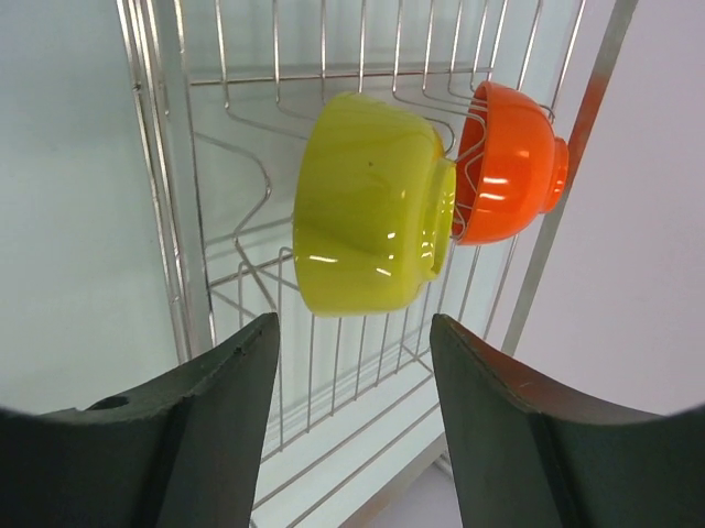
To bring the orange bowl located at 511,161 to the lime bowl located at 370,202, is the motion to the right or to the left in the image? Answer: left
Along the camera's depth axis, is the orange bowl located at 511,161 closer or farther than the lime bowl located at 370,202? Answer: farther
